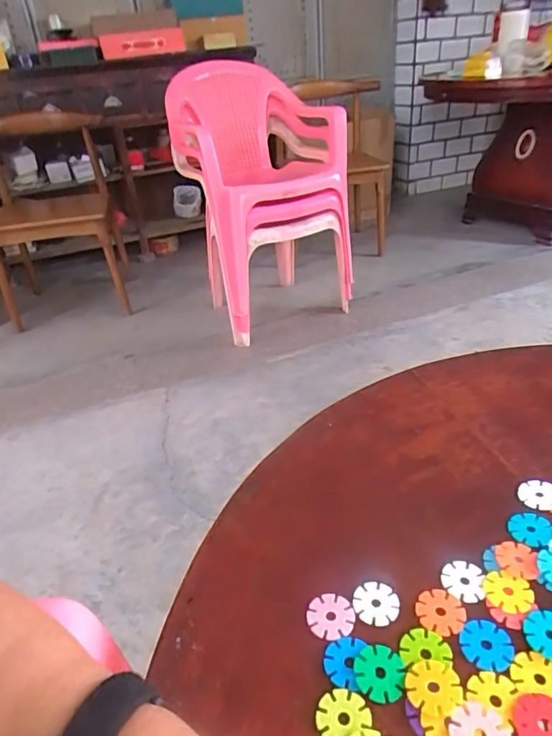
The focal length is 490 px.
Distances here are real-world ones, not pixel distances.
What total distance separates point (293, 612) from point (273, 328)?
1.498 m

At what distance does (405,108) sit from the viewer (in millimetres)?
2553

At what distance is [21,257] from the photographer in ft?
6.839

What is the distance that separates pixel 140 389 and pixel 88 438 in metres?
0.237

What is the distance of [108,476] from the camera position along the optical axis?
1.237 meters

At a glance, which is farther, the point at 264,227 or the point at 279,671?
the point at 264,227

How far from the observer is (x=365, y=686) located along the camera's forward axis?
30.1cm

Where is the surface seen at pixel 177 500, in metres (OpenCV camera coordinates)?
(-0.231, 0.309, 1.153)

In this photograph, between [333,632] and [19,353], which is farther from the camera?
[19,353]

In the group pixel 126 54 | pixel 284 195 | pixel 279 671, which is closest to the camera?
pixel 279 671

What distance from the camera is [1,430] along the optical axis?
1398 millimetres

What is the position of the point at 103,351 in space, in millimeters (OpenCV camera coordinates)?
(-608, -57, 1745)

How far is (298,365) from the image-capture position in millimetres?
1559

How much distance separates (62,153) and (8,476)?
1432 mm

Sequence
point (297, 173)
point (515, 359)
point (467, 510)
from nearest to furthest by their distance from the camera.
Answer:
point (467, 510)
point (515, 359)
point (297, 173)

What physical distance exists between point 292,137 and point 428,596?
1.738m

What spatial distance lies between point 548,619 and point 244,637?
201mm

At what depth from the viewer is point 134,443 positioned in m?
1.310

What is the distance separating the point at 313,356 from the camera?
1.588 metres

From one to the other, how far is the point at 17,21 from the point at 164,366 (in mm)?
1518

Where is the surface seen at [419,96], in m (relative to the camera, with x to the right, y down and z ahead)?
(0.707, -1.339, 2.439)

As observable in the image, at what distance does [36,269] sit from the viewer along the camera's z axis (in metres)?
2.245

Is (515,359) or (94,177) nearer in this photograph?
(515,359)
